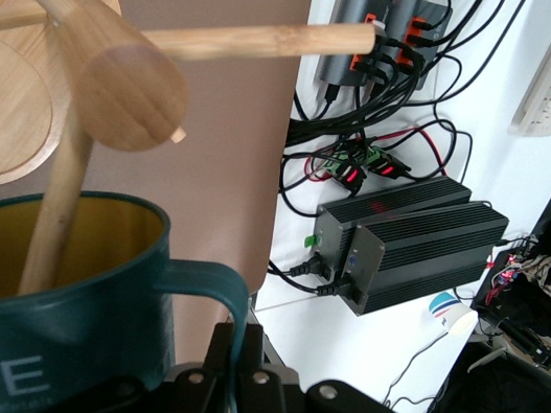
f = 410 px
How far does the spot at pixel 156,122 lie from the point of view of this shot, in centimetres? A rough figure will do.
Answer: 10 cm.
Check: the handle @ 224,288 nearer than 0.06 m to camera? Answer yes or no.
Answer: No.
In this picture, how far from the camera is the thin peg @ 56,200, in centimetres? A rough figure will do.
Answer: 12 cm.
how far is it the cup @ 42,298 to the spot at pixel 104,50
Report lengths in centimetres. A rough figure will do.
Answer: 6 cm.
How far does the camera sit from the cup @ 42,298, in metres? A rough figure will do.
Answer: 0.09 m.
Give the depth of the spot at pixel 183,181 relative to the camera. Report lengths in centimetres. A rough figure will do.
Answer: 44 cm.
